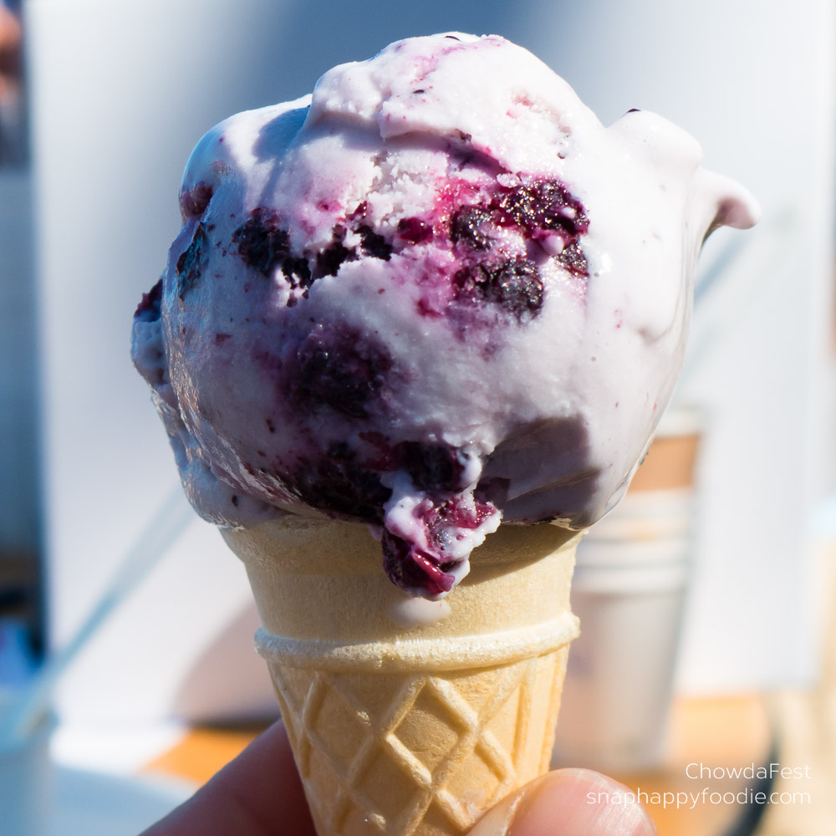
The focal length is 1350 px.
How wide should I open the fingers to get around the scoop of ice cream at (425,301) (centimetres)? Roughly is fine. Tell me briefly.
Around 8 centimetres, I'd say.
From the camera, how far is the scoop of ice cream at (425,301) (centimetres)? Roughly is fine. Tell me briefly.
Depth: 17 centimetres.
